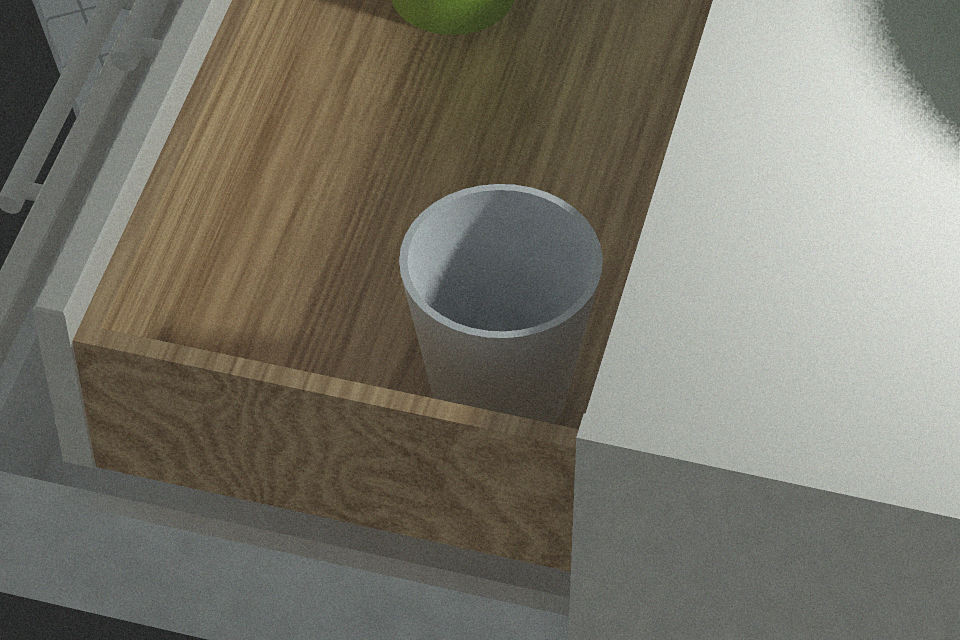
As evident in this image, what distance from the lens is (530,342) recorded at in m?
0.96

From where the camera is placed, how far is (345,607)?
1050 millimetres

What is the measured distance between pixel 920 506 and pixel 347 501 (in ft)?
0.73

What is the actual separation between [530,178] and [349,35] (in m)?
0.11

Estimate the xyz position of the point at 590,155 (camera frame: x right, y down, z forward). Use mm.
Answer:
(45, -67, 1118)

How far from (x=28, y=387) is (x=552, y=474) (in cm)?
26.0

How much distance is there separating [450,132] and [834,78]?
0.618 feet

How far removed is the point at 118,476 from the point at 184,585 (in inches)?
3.60

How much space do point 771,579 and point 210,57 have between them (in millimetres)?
304

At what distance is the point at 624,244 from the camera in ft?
3.57

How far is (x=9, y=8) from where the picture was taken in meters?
2.66

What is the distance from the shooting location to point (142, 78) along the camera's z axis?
1192 mm

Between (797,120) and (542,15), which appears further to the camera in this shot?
(542,15)

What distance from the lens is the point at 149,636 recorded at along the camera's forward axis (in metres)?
2.20

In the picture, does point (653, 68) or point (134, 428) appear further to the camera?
point (653, 68)

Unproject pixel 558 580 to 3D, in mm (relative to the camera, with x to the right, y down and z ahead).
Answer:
(32, 106, 1110)

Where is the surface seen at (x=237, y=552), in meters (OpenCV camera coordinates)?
(-0.093, 0.089, 1.041)

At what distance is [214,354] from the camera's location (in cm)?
95.9

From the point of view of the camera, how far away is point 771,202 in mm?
965

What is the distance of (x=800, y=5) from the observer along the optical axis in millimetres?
1029
